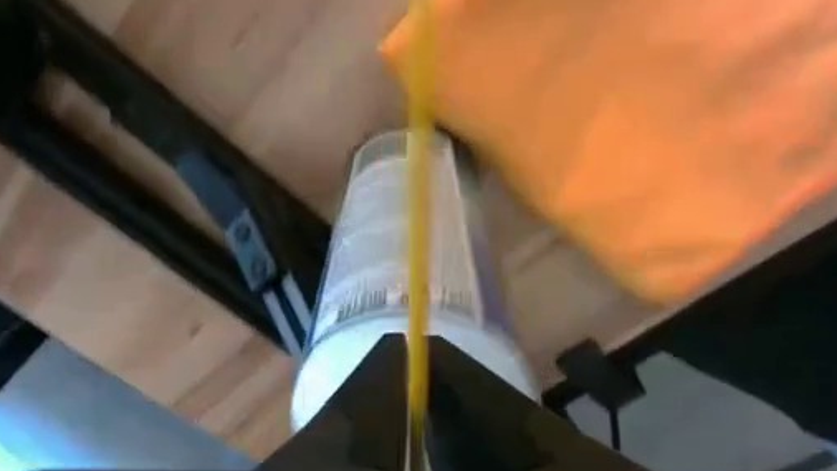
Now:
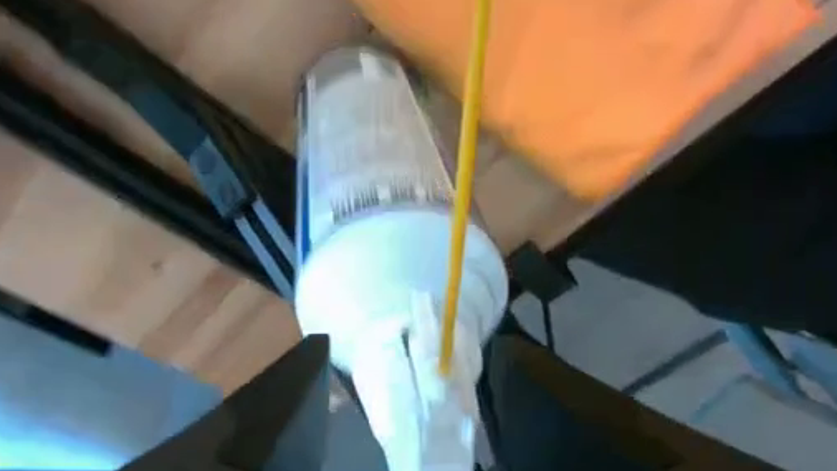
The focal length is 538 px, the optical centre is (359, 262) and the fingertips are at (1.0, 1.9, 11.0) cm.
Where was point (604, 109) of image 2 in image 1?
[681, 205]
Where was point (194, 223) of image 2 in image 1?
[228, 289]
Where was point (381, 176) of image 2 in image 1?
[397, 274]
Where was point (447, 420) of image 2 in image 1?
out of view
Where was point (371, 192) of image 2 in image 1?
[380, 293]
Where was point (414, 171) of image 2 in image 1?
[434, 271]
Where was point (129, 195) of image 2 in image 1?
[170, 260]
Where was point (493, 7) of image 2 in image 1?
[559, 90]
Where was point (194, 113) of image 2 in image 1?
[237, 186]
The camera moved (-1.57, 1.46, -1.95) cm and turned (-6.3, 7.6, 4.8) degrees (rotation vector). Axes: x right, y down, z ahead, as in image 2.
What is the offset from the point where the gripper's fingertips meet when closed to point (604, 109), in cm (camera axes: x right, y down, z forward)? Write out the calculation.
Same point in image 1: (681, 205)
Lens distortion: small
With the camera's turn undone = (681, 205) rotated by (6.3, -7.6, -4.8) degrees = (588, 127)
Parallax in y = 127 − 109 = 18 px
Pixels from centre = 127 − 262 = -135 px
Depth = (focal length × move down − pixels from centre × move ahead) ÷ parallax = (538 × 1.46 − (-135) × (-1.95)) ÷ 18 = (785.48 − 263.25) ÷ 18 = 522.23 ÷ 18 = 29.0 cm
Right of the camera = (x − centre x) × depth ÷ focal length = (604 − 359) × 29.0 ÷ 538 = 13.2 cm
Down from the camera = (y − centre y) × depth ÷ focal length = (109 − 262) × 29.0 ÷ 538 = -8.2 cm
From the fingertips = (right, down, depth) − fingertips = (13.2, -8.2, 29.0) − (1.0, 1.9, 11.0) = (12.2, -10.1, 18.0) cm
Between the fingers? no
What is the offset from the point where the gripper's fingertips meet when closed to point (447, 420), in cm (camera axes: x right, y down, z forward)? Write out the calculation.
Same point in image 1: out of view, so can't triangulate
Depth ≈ 13.0 cm
Right of the camera = (x − centre x) × depth ÷ focal length = (447 − 359) × 13.0 ÷ 538 = 2.1 cm
Down from the camera = (y − centre y) × depth ÷ focal length = (420 − 262) × 13.0 ÷ 538 = 3.8 cm
From the fingertips = (right, down, depth) − fingertips = (2.1, 3.8, 13.0) − (1.0, 1.9, 11.0) = (1.1, 1.9, 2.0) cm
Between the fingers? no
